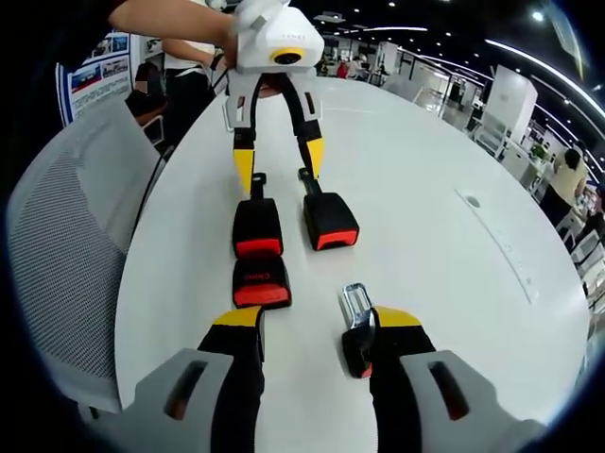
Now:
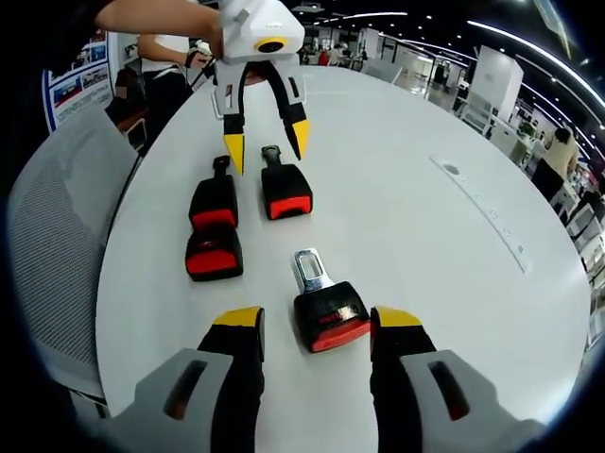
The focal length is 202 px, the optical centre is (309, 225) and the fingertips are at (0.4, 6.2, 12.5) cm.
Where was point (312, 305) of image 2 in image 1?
[360, 338]
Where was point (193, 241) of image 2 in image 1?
[239, 270]
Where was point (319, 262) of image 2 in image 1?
[364, 297]
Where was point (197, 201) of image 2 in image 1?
[239, 225]
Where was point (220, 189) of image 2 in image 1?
[263, 213]
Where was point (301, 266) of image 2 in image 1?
[348, 300]
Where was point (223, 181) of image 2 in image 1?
[264, 204]
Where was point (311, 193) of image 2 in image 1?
[358, 228]
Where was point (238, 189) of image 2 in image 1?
[280, 214]
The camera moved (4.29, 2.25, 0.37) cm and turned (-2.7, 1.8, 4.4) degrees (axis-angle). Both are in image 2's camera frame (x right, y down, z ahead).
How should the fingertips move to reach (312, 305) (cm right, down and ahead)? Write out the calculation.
Same point in image 1: (360, 338)
Lens distortion: too large to triangulate
Depth by eye ≈ 13.6 cm
Right of the camera ≈ 0.2 cm
Down from the camera ≈ 5.7 cm
Offset = (right, down, depth) − fingertips = (0.2, 5.7, 13.6) − (0.4, 6.2, 12.5) = (-0.2, -0.5, 1.1) cm
Between the fingers? maybe
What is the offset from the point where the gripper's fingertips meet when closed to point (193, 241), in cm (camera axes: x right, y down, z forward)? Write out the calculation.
Same point in image 1: (239, 270)
Lens distortion: too large to triangulate
Depth by eye ≈ 16.1 cm
Right of the camera ≈ -10.5 cm
Down from the camera ≈ 1.5 cm
Offset = (right, down, depth) − fingertips = (-10.5, 1.5, 16.1) − (0.4, 6.2, 12.5) = (-10.9, -4.7, 3.6) cm
Between the fingers? no
